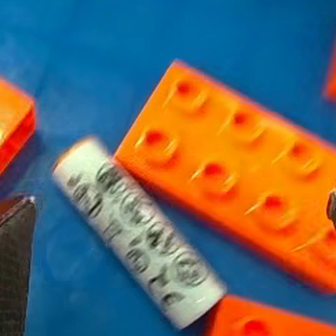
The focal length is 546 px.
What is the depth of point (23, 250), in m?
0.091
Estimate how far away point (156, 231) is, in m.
0.121
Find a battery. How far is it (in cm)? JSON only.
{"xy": [138, 233], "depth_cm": 12.1}
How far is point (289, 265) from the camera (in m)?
0.126
